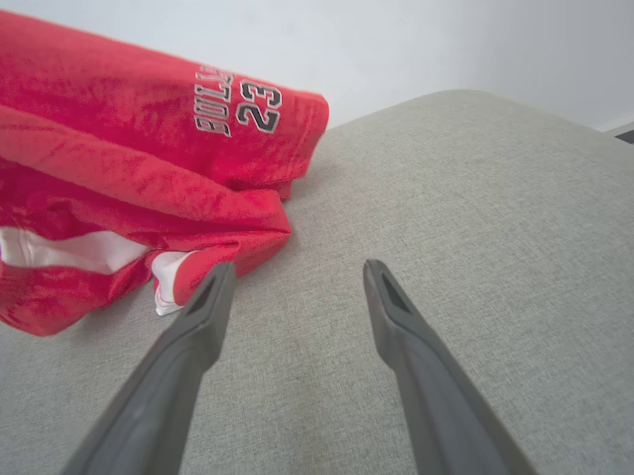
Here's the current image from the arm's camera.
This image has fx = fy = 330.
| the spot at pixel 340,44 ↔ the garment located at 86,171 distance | 50.5 centimetres |
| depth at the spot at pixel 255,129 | 24.9 centimetres |
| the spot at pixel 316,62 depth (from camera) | 56.5 centimetres |
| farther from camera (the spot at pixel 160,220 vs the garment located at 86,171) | the spot at pixel 160,220 |
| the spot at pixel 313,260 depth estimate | 24.2 centimetres |
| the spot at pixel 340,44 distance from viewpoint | 55.9 centimetres |
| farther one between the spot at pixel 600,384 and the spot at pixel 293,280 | the spot at pixel 293,280 |
